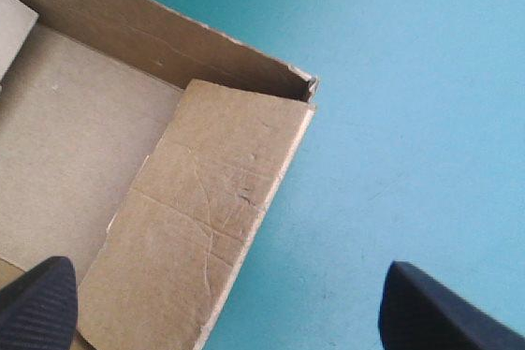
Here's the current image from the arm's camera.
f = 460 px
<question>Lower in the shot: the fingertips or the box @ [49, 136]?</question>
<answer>the fingertips</answer>
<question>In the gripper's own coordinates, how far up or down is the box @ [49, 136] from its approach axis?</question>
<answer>0.031 metres down</answer>
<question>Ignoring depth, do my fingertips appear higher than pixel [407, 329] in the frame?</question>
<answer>yes</answer>
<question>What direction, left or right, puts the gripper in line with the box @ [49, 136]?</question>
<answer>left</answer>
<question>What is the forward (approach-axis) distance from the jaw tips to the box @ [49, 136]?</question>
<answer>0.248 metres</answer>
